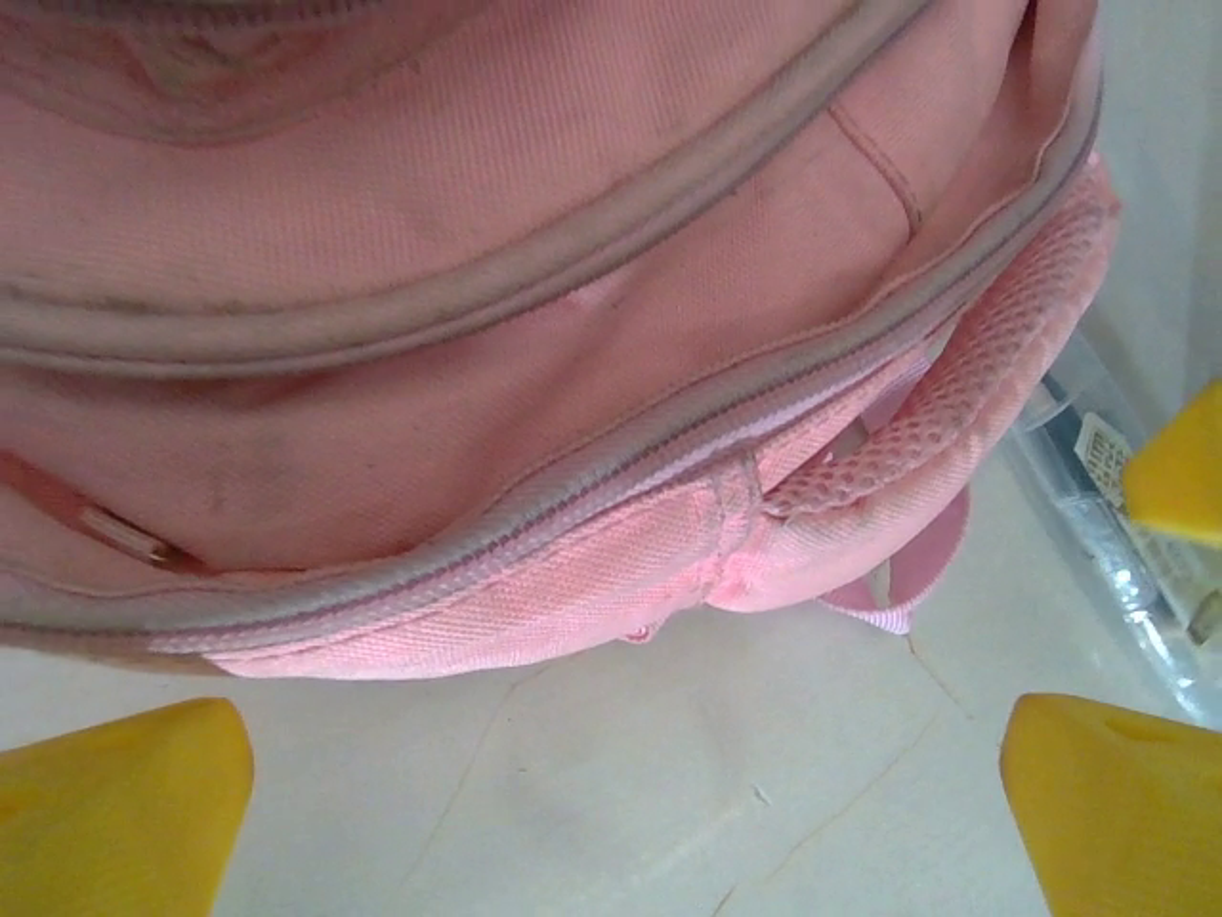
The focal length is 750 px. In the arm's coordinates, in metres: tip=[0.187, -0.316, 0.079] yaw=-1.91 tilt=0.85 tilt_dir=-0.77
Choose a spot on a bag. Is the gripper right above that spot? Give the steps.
Bag: pixel (447, 335)
Going straight down, the gripper lands at: (484, 719)
Offset right in the picture ~ -0.026 m
Offset up in the picture ~ 0.049 m
Picture right, in the arm's axes = (cos(yaw), sin(yaw)) = (cos(-1.91), sin(-1.91)) = (-0.333, -0.943)
Picture up, in the arm's axes = (-sin(yaw), cos(yaw)) = (0.943, -0.333)
Move = offset right * picture right + offset up * picture up = -0.026 * (-0.333, -0.943) + 0.049 * (0.943, -0.333) = (0.055, 0.008) m
New position = tip + move = (0.187, -0.316) + (0.055, 0.008) = (0.242, -0.308) m
Distance to move = sqrt(0.055**2 + 0.008**2) = 0.056 m
Lined up (within 0.02 m)? 0.056 >= 0.02, so no
